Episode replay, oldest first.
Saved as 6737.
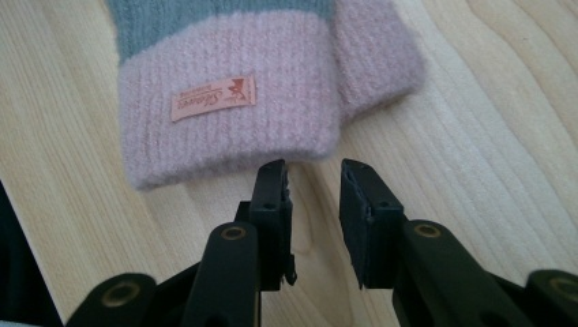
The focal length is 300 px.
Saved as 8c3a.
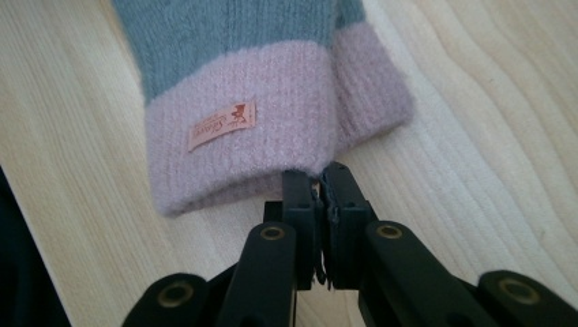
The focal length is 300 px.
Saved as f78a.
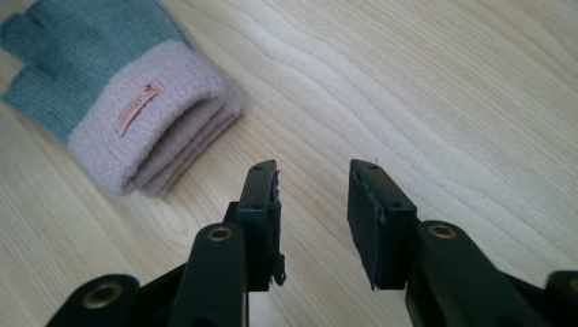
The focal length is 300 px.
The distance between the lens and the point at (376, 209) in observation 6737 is 70 millimetres.
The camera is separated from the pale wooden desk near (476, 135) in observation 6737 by 122 millimetres.
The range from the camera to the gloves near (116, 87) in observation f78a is 156 millimetres.
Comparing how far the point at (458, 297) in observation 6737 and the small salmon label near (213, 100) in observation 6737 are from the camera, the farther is the small salmon label near (213, 100) in observation 6737.
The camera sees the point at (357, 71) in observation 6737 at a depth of 111 millimetres.
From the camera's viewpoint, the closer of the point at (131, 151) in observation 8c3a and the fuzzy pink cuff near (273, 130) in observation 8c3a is the fuzzy pink cuff near (273, 130) in observation 8c3a.
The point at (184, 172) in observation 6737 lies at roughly 105 millimetres from the camera.
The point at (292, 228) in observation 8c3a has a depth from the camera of 71 millimetres.
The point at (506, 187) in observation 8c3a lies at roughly 138 millimetres from the camera.
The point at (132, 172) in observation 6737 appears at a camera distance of 108 millimetres.
